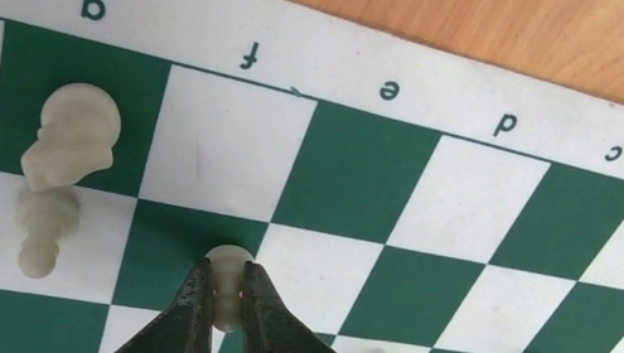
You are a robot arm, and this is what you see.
distance the green-and-white checked board mat @ x=446, y=190 and the spot at pixel x=501, y=27
I need it in centimeters. Tell me briefly. Answer: approx 4.6 centimetres
distance the spot at pixel x=580, y=248 and the cream-white plastic pawn @ x=230, y=260
I need it in centimeters. Tell me briefly. Answer: approx 11.5 centimetres
distance the spot at pixel x=596, y=27 and the spot at pixel x=291, y=149
I need it in centimeters. Tell me briefly. Answer: approx 8.3 centimetres
distance the spot at pixel x=330, y=301 and the spot at pixel x=455, y=204
I need it in centimeters. Tell me briefly. Answer: approx 4.8 centimetres
Determine whether the spot at pixel x=330, y=301 is positioned farther from the camera than the cream-white plastic pawn @ x=230, y=260. Yes or no? Answer: Yes.
the depth at the green-and-white checked board mat @ x=446, y=190 in centimeters? Tell me briefly. Answer: Somewhere near 16.3 centimetres.
How far away does the spot at pixel x=596, y=27 sit from the point where this was shot in centimeters? Answer in a sentence. Answer: Its depth is about 15.1 centimetres.
